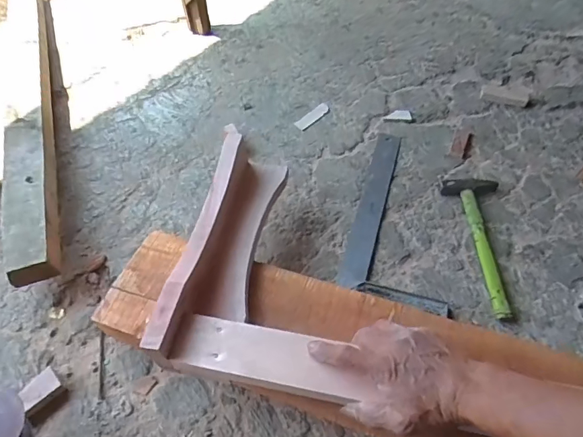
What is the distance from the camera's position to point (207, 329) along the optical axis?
0.495m

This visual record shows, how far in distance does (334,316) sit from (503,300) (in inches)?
9.30

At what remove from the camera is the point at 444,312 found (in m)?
0.601

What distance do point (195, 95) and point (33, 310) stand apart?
0.506m

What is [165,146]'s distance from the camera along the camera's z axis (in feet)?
2.724

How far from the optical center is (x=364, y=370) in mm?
437

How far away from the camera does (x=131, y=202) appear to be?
75.6cm

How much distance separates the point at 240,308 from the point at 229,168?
194 mm

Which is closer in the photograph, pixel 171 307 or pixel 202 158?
pixel 171 307

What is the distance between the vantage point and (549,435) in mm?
319

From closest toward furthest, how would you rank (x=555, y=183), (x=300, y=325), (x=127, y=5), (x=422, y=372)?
1. (x=422, y=372)
2. (x=300, y=325)
3. (x=555, y=183)
4. (x=127, y=5)

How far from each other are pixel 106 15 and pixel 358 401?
3.636ft

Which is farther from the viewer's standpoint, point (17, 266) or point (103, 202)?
point (103, 202)

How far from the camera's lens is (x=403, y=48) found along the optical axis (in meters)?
0.951

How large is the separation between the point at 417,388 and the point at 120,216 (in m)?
0.550

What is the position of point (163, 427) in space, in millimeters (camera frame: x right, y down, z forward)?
(-163, 264, 550)

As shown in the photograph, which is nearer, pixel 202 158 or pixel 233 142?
pixel 233 142

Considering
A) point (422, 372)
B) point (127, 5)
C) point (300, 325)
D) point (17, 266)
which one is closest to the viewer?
point (422, 372)

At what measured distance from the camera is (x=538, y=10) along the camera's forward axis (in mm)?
992

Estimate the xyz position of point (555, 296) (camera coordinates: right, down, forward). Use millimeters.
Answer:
(367, 108, 617)

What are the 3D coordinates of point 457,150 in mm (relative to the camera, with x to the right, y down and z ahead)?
(290, -119, 769)

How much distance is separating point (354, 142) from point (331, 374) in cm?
46.5

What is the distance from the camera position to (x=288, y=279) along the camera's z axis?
0.582 meters
